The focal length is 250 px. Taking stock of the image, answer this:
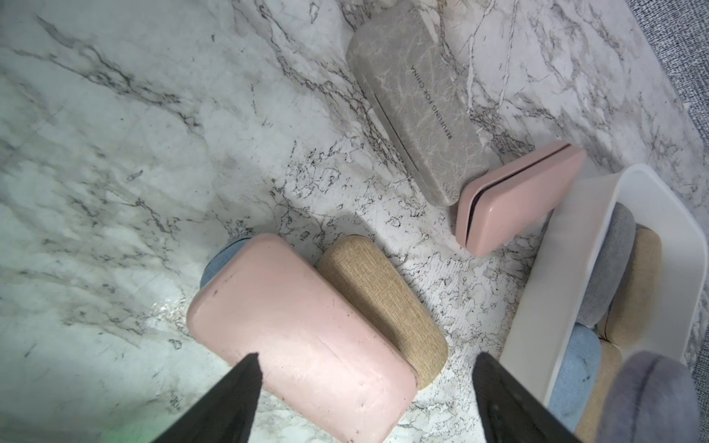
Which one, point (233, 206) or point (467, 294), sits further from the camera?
point (467, 294)

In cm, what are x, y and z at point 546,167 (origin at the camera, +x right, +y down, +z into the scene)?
(17.7, -5.2, 23.7)

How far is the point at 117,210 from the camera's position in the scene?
0.567 ft

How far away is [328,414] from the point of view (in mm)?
165

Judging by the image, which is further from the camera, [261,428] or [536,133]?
[536,133]

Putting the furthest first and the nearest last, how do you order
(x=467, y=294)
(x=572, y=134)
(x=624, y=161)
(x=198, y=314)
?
(x=624, y=161), (x=572, y=134), (x=467, y=294), (x=198, y=314)

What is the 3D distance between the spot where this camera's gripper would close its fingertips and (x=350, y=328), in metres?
0.07

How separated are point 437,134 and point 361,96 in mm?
77

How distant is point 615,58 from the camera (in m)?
0.35

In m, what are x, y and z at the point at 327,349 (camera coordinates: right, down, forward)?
(-0.022, 0.075, 0.161)

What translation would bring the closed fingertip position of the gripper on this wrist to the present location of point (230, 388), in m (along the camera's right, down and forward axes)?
(-0.039, -0.004, -0.021)

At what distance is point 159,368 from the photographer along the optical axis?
0.19m

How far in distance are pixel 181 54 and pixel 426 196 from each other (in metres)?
0.23

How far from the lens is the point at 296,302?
152 millimetres

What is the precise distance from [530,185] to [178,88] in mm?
297

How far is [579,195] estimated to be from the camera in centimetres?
29.0

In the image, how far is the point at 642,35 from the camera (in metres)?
0.37

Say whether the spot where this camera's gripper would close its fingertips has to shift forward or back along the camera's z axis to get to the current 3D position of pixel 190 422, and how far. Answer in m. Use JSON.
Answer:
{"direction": "back", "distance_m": 0.032}

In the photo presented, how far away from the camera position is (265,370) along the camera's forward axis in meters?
0.15

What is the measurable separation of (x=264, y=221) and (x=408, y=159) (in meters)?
0.14

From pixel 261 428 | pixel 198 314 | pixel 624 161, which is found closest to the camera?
pixel 198 314

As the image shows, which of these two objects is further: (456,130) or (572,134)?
(572,134)

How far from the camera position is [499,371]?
0.08m

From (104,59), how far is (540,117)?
421 mm

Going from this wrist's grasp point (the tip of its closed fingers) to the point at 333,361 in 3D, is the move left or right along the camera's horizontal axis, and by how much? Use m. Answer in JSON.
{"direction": "left", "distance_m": 0.018}

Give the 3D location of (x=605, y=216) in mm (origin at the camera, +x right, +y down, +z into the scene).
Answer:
(245, -9, 249)

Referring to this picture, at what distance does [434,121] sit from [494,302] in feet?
0.70
